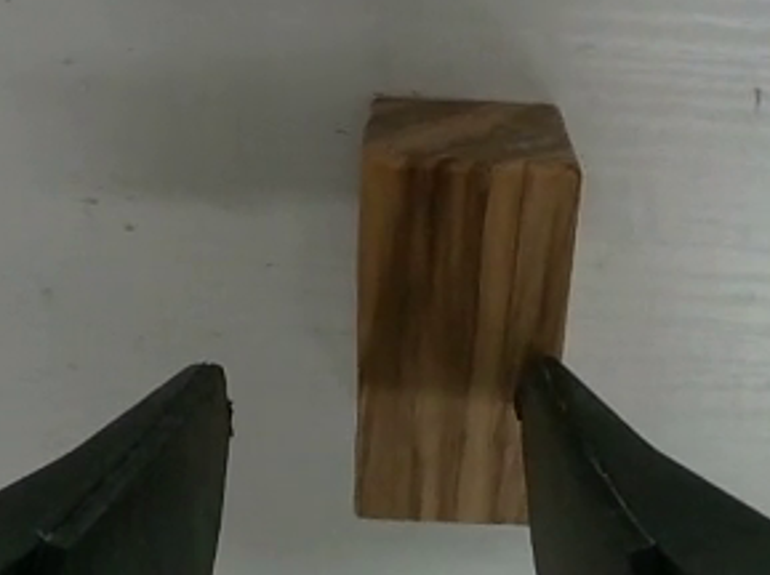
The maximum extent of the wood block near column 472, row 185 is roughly 6.4 cm.
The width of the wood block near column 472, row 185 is 2.9 cm.
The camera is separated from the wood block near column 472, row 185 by 14.1 cm.
